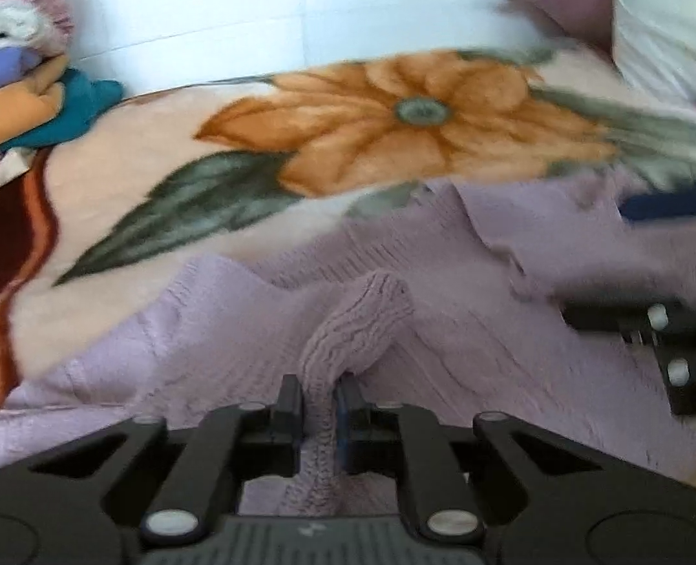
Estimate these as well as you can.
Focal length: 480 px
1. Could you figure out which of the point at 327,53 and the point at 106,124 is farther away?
the point at 327,53
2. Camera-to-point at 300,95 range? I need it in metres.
0.579 m
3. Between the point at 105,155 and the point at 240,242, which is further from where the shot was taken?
the point at 105,155
